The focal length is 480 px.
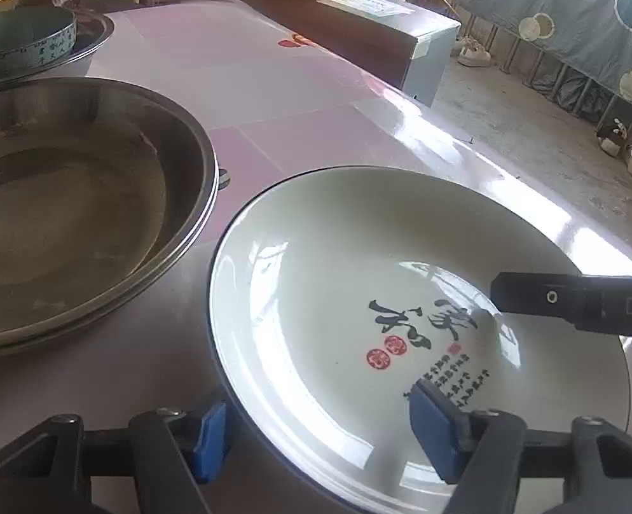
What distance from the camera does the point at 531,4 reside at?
196.1cm

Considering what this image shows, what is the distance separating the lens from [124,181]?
0.237 metres

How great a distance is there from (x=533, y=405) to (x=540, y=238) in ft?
0.274

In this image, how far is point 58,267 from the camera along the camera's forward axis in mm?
193

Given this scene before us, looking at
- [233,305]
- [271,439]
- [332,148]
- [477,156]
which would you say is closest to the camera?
[271,439]

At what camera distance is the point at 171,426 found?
0.095 meters

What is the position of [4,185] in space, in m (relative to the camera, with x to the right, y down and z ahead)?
(-0.175, -0.042, 0.222)

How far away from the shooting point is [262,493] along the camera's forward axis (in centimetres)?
14.2

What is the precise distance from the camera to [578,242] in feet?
0.973

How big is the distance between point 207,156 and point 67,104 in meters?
0.113

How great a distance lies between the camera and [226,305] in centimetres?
16.0

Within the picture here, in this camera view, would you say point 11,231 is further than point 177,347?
Yes

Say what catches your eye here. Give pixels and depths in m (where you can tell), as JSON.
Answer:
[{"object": "smaller steel basin", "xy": [82, 65], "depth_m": 0.282}, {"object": "pink table", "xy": [311, 100], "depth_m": 0.360}, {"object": "teal bowl", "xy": [6, 42]}, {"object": "large steel basin", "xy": [18, 214], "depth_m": 0.210}, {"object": "white plate", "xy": [336, 303], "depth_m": 0.191}]

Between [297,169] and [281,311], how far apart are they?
5.11 inches

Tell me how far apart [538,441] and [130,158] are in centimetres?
23.5

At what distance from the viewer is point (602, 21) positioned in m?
1.719

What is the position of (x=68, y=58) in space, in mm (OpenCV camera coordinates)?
(-159, -129, 256)
